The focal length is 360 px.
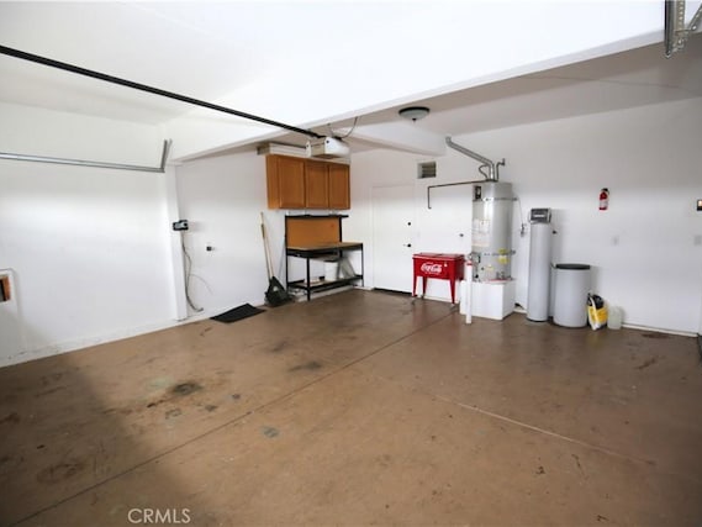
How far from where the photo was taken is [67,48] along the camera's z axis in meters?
2.50

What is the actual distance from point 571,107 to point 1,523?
578 centimetres

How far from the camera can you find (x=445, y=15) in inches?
83.1

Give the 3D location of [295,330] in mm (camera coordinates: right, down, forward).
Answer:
(-720, 869, 4676)

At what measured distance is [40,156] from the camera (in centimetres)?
378

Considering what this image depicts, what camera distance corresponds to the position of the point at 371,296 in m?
6.44

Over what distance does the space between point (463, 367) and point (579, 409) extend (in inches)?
39.2

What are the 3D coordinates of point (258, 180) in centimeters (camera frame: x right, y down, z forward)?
(-152, -136, 592)

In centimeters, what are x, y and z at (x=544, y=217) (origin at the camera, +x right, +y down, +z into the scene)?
(250, -59, 462)

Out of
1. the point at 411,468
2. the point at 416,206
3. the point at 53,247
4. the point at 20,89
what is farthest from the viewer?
the point at 416,206

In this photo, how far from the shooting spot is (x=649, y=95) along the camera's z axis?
3.75m

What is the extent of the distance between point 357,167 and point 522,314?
3944 millimetres

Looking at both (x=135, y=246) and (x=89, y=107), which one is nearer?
(x=89, y=107)

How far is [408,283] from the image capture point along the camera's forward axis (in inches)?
256

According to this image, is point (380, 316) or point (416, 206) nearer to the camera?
point (380, 316)

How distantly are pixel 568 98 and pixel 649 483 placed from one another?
138 inches

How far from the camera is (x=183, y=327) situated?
16.0ft

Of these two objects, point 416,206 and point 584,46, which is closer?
point 584,46

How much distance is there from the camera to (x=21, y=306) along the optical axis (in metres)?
3.79

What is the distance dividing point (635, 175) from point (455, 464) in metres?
4.15

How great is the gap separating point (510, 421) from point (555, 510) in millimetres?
767

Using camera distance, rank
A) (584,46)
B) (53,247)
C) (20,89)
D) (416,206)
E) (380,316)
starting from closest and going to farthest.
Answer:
(584,46), (20,89), (53,247), (380,316), (416,206)

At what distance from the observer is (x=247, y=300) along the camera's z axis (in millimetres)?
5939
